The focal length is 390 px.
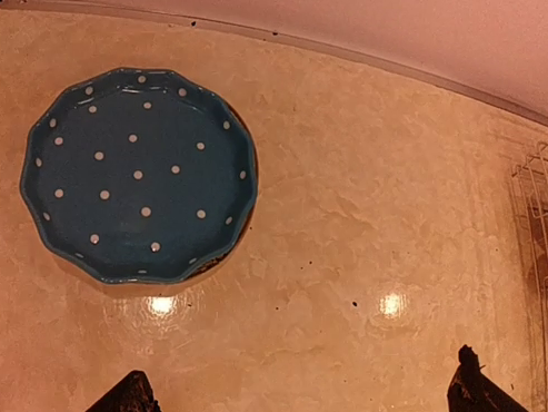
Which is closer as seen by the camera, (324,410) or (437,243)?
(324,410)

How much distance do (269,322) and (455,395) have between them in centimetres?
25.6

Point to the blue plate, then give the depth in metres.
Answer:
(139,174), 0.312 metres

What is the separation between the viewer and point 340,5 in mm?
421

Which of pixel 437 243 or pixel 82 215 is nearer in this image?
pixel 82 215

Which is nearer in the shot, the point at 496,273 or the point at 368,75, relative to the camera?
the point at 496,273

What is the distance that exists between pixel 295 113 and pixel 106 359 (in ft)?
1.001

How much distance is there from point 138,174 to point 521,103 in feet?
2.071

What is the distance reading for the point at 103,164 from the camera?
0.304 meters

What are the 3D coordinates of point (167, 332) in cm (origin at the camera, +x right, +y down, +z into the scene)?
(-8.9, 10.4, 30.6)

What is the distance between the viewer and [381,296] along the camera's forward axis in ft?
1.220

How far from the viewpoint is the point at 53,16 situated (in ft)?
1.212

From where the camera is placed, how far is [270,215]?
1.207 feet

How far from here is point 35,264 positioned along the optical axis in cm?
29.1

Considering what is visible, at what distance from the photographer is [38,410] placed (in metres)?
0.251

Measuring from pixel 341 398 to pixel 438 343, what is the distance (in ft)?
0.405

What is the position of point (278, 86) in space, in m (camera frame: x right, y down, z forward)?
(0.004, -0.132, 0.422)

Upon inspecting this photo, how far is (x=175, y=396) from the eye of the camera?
289 millimetres
